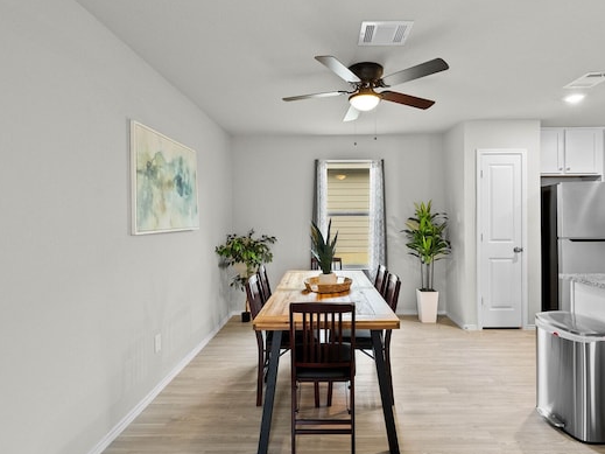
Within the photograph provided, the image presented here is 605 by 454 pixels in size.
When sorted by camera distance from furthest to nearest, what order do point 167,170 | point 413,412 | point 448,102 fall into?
1. point 448,102
2. point 167,170
3. point 413,412

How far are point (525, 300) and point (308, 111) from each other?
3.50 m

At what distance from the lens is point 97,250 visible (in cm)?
237

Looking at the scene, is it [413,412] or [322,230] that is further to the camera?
[322,230]

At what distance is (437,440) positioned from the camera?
241 centimetres

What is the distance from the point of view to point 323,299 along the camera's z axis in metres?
2.80

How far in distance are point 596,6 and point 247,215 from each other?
177 inches

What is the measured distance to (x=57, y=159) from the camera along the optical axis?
79.9 inches

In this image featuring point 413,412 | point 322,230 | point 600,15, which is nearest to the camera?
point 600,15

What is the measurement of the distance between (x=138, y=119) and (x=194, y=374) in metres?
2.22

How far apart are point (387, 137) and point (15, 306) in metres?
4.85

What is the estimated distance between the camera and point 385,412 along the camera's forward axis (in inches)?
90.5

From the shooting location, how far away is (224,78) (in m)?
3.31

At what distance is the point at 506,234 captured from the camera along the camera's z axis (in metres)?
4.66

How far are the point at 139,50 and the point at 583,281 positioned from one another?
3475mm

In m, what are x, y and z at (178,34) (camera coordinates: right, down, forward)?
(-0.80, -1.25, 2.53)

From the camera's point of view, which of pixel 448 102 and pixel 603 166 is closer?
pixel 448 102

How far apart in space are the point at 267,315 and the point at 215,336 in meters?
2.54

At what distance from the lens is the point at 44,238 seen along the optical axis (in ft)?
6.35

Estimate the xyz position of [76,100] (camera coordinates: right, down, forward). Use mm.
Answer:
(-1241, -694, 2181)

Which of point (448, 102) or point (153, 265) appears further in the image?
point (448, 102)

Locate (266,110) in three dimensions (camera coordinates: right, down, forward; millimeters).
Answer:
(-390, -1282, 4250)

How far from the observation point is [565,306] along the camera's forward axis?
14.1ft
